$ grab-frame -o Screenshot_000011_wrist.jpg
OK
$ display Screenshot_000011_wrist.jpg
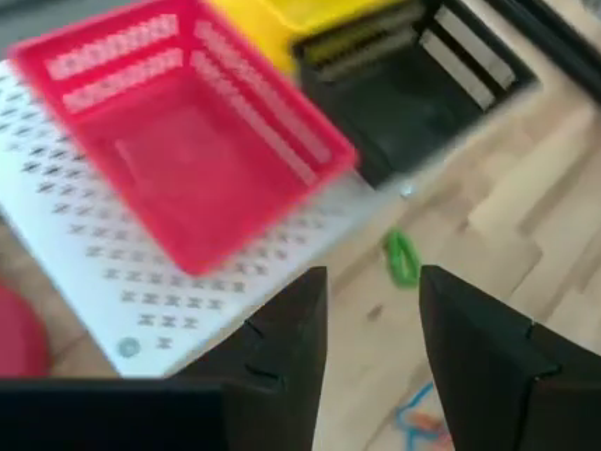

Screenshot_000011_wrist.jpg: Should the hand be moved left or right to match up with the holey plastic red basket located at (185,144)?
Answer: left
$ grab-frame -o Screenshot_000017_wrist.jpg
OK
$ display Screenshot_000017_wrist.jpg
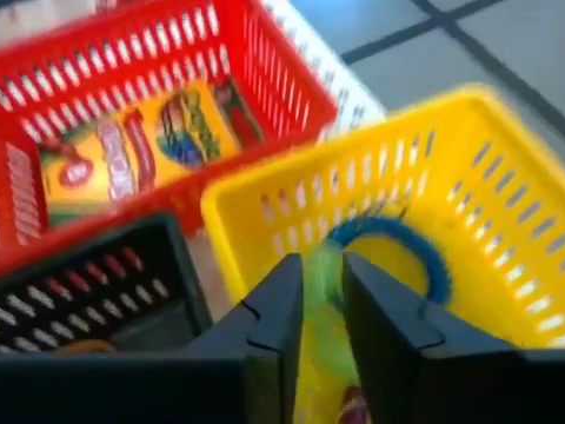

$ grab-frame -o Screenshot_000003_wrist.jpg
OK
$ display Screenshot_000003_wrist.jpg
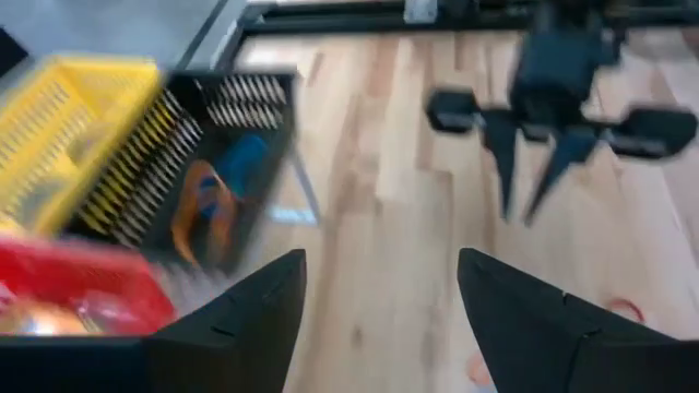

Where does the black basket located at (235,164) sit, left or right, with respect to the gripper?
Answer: left
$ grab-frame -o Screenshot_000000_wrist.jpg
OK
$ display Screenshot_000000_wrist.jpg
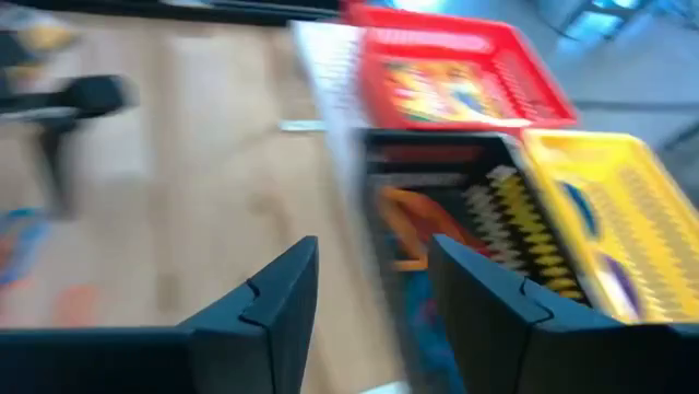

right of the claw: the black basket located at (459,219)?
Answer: yes
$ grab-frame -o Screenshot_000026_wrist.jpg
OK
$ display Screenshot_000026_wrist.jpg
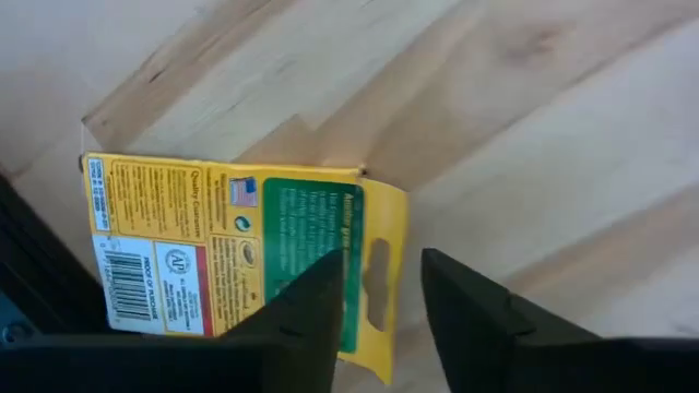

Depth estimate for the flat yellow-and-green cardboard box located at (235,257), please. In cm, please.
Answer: 13.1
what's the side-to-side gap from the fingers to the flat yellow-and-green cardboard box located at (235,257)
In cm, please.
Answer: 5.4 to the left
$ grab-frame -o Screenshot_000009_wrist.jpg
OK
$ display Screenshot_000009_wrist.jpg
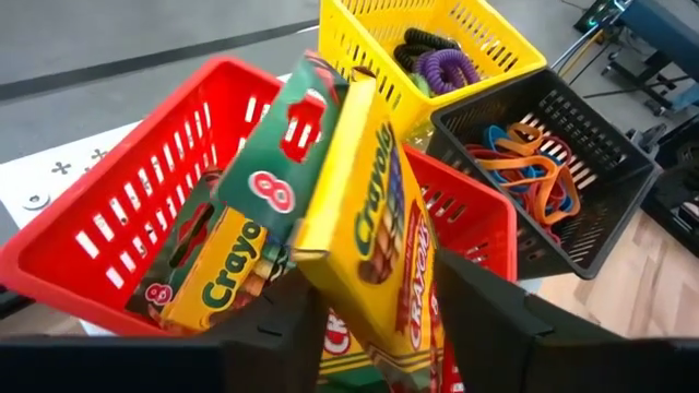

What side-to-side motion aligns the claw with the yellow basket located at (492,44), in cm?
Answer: 11.0 to the right
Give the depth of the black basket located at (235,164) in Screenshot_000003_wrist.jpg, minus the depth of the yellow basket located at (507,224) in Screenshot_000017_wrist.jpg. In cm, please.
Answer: 12.3
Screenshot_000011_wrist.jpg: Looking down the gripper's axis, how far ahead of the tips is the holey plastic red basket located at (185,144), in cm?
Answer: 18.9
